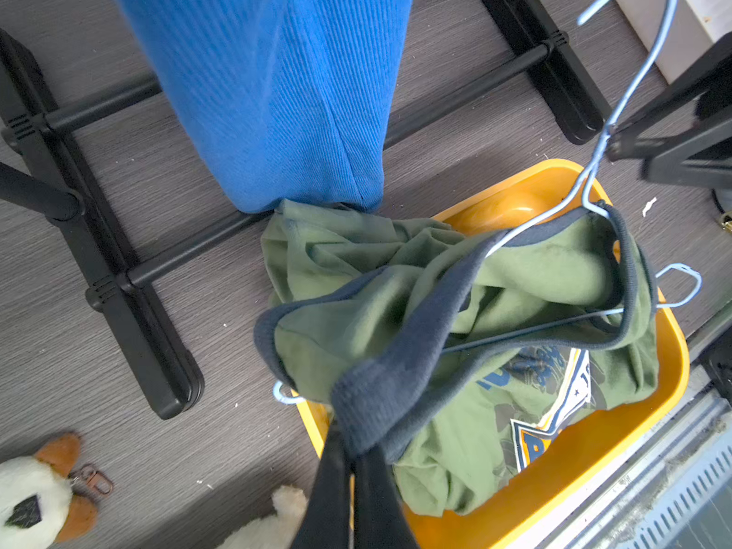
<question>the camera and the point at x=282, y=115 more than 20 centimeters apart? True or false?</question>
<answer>False.</answer>
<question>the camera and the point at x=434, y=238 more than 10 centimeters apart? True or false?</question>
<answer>True.</answer>
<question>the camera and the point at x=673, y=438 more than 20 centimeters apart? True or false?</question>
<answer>True.</answer>
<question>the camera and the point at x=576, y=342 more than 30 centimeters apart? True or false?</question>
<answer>False.</answer>
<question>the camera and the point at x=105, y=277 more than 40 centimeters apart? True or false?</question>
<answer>False.</answer>
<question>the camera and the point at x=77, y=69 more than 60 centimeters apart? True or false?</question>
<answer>False.</answer>
